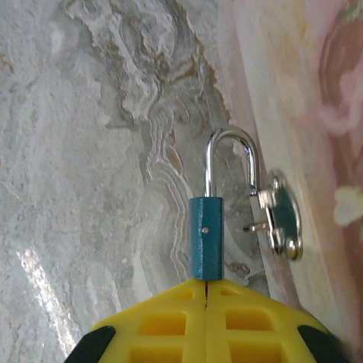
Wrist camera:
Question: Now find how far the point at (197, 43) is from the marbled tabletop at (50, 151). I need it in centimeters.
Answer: Approx. 10.5cm

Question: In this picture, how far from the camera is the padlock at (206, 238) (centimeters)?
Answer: Approx. 8.8cm

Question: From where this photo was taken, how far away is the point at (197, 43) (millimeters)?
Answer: Approx. 176mm

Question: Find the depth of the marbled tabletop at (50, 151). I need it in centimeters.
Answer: Approx. 16.7cm

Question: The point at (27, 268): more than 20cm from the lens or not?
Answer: Nope

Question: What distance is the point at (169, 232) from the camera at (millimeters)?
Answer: Approx. 150mm

